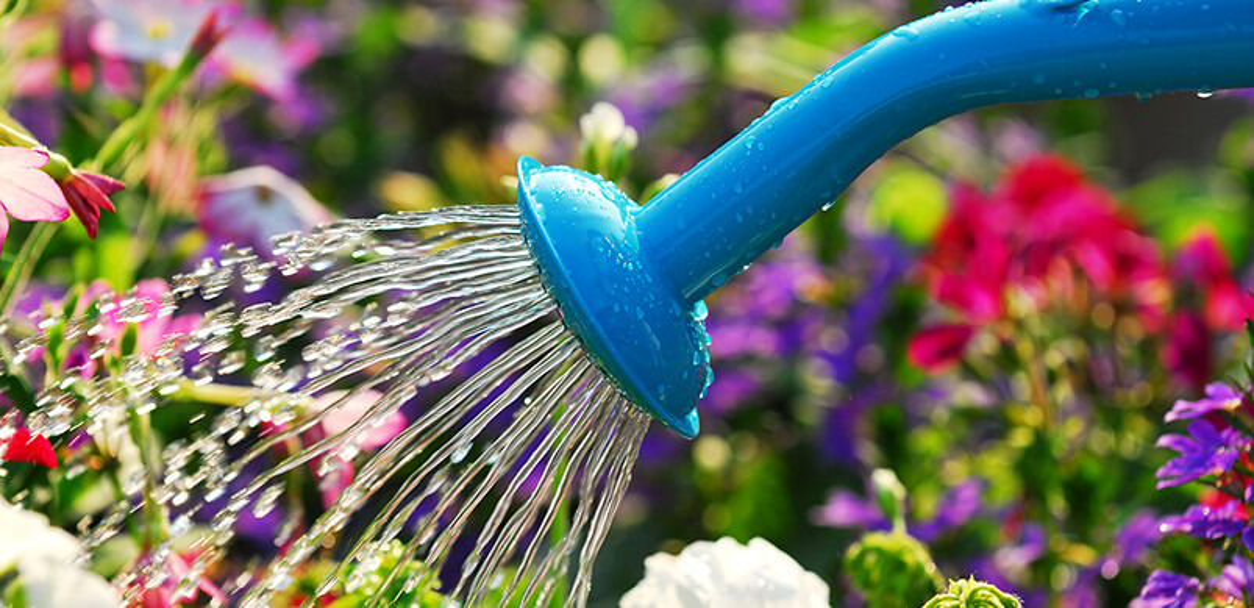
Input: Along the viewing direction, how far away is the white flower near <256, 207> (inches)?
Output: 25 in
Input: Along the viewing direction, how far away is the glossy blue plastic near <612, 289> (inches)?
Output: 18 in
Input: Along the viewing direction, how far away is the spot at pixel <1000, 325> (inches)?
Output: 27 in
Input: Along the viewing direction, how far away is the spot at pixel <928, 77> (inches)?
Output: 18 in
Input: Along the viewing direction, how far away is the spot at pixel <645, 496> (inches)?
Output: 30 in
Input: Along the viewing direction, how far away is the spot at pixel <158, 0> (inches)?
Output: 26 in
